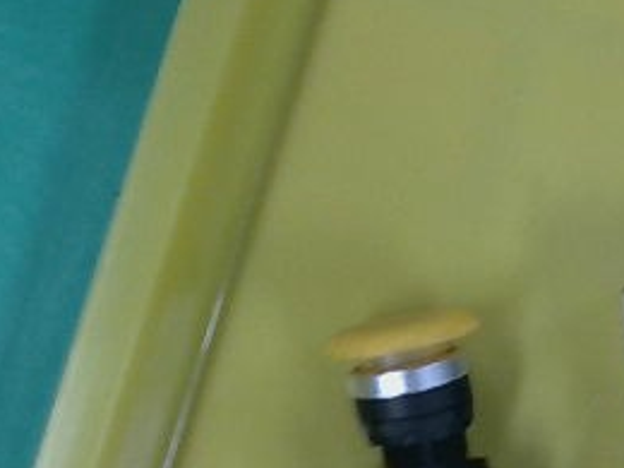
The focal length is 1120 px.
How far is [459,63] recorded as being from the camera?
288mm

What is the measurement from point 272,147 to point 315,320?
1.79 inches

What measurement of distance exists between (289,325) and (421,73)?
0.073m

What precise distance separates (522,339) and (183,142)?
97 millimetres

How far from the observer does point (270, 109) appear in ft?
0.943

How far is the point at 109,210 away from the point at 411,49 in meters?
0.087

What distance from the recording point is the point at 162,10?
297mm

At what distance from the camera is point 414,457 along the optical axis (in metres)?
0.260

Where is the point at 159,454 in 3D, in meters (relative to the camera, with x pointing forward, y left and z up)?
(0.285, 0.037, -0.055)

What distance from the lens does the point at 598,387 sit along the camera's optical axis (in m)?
0.281

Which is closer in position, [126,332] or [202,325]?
[126,332]

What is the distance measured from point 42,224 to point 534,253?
0.125 m

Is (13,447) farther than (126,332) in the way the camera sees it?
Yes

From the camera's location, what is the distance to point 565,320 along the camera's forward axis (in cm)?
28.3

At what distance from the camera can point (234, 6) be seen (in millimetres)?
267

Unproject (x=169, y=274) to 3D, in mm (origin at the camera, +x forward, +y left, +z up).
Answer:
(270, 33, -10)

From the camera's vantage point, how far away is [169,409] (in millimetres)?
285

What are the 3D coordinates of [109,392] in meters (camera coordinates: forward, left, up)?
(0.267, 0.046, -0.037)

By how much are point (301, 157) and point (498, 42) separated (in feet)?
0.193

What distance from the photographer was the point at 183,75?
0.267 m

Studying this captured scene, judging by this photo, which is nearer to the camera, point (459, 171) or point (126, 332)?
point (126, 332)
